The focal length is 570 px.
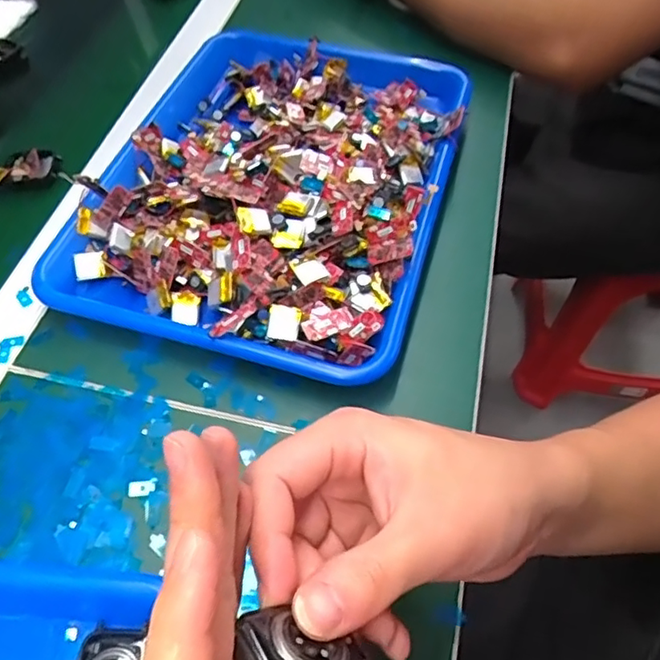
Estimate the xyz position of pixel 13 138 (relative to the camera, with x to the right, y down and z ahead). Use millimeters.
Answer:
(-650, -393, 1170)

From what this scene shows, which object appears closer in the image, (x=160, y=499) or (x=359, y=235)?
(x=160, y=499)

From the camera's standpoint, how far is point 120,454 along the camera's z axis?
338 millimetres

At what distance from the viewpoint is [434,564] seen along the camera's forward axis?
19.0 cm

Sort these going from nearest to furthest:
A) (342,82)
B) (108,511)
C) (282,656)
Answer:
(282,656) → (108,511) → (342,82)

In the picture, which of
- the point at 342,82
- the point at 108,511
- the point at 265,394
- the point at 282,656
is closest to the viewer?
the point at 282,656

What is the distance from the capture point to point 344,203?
38.2 centimetres

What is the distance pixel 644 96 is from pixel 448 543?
0.67 meters

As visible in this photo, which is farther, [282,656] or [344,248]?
[344,248]

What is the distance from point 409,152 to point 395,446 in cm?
28.8

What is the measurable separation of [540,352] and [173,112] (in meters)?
0.79

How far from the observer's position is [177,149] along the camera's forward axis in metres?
0.47

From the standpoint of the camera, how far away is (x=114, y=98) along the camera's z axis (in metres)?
1.45

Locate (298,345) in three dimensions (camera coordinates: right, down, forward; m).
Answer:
(-0.019, 0.009, 0.345)

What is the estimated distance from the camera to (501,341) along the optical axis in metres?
1.05

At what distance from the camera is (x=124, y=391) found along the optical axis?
0.36 metres

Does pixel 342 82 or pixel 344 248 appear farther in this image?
pixel 342 82

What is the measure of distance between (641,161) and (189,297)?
2.006 feet

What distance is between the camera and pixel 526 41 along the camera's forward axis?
516 millimetres

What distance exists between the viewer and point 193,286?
389mm

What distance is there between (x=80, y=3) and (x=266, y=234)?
1.20 metres

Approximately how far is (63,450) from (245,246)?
16.6 cm

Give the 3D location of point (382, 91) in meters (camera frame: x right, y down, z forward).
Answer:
(0.047, -0.213, 0.510)
